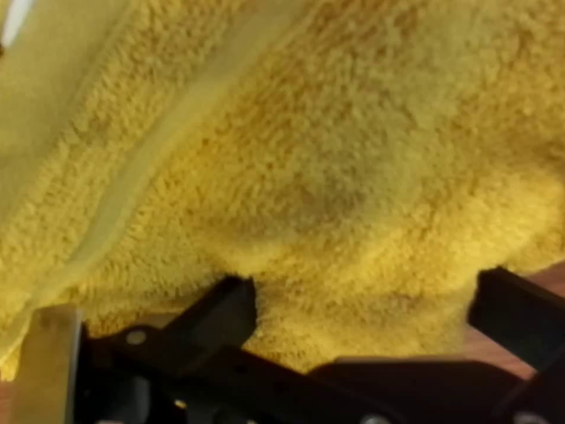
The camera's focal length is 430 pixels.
(1) How distant is pixel (299, 320) from pixel (251, 55)? I need it in mm. Answer in a sentence.
Solution: The 3D distance between pixel (251, 55) and pixel (299, 320) comes to 81 mm.
(2) Estimate how far from the lens pixel (299, 320) is. I need it in mm. Answer in a sentence.
Solution: From where the picture was taken, pixel (299, 320) is about 137 mm away.
(3) How far is pixel (514, 133) from me, looking through this camera? I need it in mm. Answer in a sentence.
Solution: The estimated depth of pixel (514, 133) from the camera is 120 mm.
